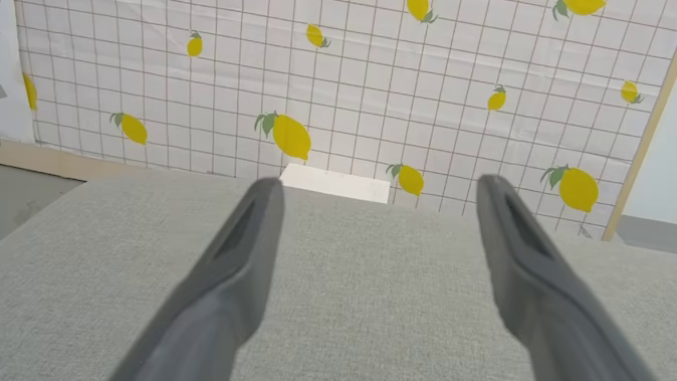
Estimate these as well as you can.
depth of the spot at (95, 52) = 98.3 cm.
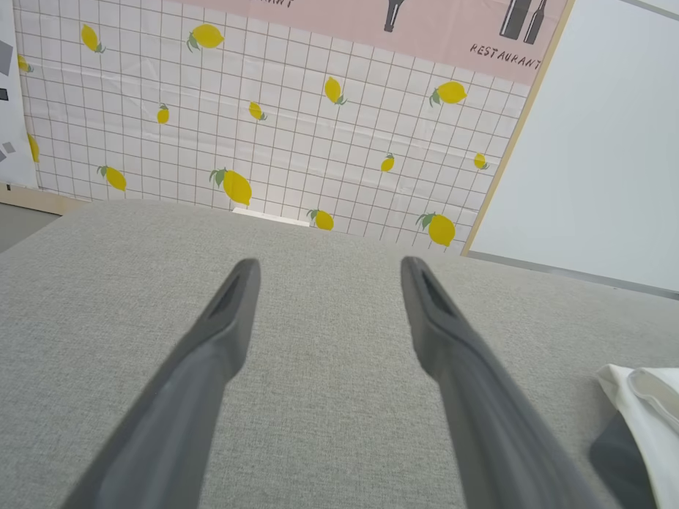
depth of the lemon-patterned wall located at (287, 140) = 91.1 cm.
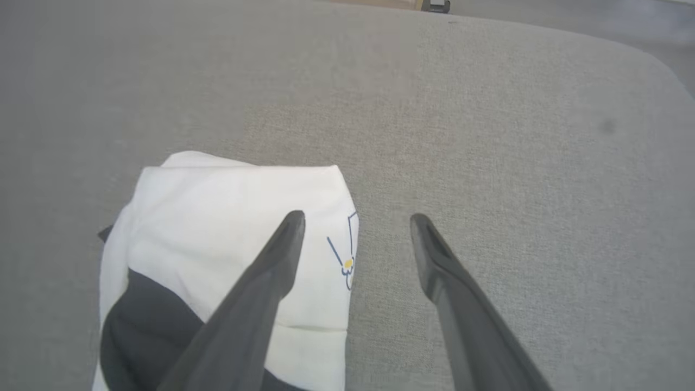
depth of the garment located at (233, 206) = 17.4 cm.
